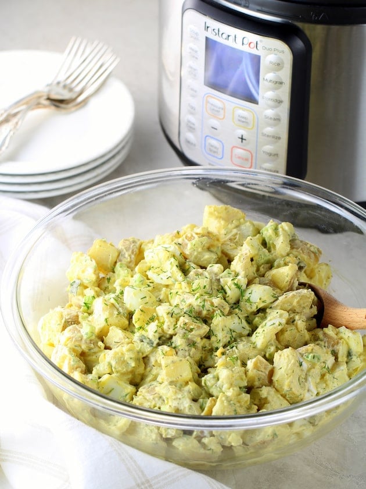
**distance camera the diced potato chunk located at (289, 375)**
74.7 cm

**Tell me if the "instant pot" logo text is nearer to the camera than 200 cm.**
yes

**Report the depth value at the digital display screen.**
90.9 cm

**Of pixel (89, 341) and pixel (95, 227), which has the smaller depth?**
pixel (89, 341)

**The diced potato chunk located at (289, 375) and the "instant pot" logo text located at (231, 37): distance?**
29.2 cm

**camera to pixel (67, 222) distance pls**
89.9 cm

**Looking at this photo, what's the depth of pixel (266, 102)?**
90.8 cm

